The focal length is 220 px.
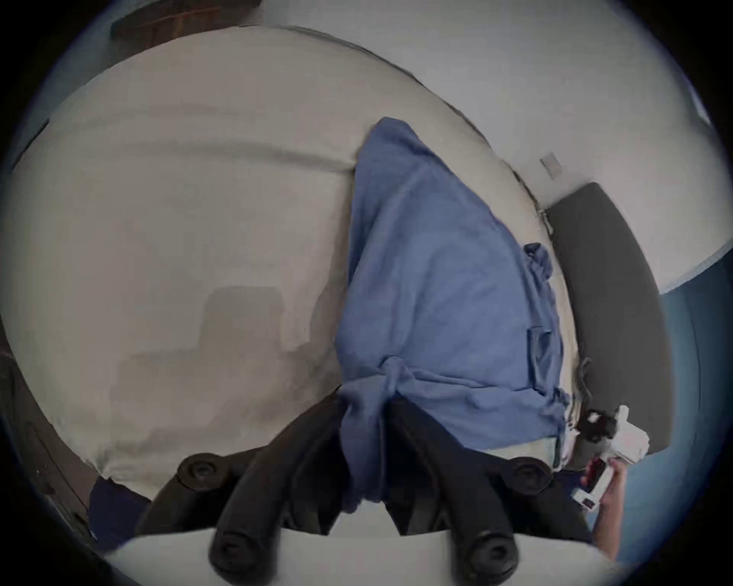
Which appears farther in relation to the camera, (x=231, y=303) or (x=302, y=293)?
(x=302, y=293)

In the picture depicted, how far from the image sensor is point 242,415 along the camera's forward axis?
0.111m

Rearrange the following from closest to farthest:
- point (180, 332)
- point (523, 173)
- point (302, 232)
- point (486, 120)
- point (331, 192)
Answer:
point (180, 332) → point (302, 232) → point (331, 192) → point (486, 120) → point (523, 173)

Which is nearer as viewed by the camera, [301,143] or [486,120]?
[301,143]

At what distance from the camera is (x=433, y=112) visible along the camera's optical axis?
56.9 centimetres

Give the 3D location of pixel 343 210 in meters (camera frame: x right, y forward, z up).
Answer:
(-0.023, 0.206, 0.083)

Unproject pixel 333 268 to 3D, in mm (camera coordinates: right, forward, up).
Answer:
(-28, 180, 21)

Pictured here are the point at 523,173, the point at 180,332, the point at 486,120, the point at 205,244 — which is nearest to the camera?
the point at 180,332

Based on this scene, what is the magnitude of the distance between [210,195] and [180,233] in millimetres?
44

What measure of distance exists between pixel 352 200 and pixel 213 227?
135mm

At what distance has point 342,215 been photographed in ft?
0.666

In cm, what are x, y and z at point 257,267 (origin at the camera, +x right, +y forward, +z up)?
(-8.1, 14.8, 2.0)

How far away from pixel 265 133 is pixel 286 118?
0.053 meters

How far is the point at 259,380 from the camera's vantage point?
0.124 metres

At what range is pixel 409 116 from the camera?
41.2 centimetres

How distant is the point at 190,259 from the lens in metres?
0.123

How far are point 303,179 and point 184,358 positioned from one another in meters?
0.189

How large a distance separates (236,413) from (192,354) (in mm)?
47

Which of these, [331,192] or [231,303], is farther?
[331,192]

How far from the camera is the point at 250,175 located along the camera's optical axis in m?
0.166

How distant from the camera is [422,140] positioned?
38.1cm

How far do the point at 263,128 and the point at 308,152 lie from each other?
0.068 metres

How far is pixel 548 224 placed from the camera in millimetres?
986
